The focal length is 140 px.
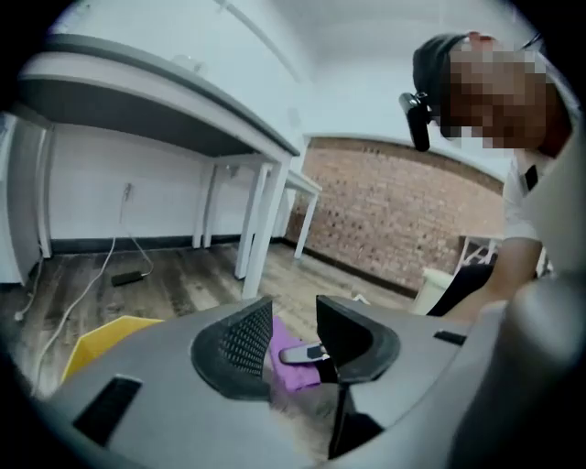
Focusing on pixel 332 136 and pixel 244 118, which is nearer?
pixel 244 118

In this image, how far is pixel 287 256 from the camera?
4.750 ft

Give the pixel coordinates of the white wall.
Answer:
[138, 201]

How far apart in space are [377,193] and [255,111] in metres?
1.41

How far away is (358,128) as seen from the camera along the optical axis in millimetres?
1188

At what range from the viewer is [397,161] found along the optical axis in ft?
3.63

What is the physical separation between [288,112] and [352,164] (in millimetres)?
934

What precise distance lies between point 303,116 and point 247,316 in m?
2.05

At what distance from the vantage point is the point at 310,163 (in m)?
1.61

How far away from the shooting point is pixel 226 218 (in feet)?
3.94

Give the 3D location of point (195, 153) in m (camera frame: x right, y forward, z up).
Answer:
(-0.680, 0.779, 0.544)

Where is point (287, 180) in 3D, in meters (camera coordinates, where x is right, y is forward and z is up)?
(-0.032, 0.974, 0.365)

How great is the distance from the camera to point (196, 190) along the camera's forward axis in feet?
2.94

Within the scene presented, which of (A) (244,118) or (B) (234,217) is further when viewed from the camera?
(B) (234,217)

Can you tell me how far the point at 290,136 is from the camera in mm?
1443

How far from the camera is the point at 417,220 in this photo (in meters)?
1.05

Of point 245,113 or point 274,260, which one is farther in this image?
point 274,260

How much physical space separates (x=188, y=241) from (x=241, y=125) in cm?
100.9
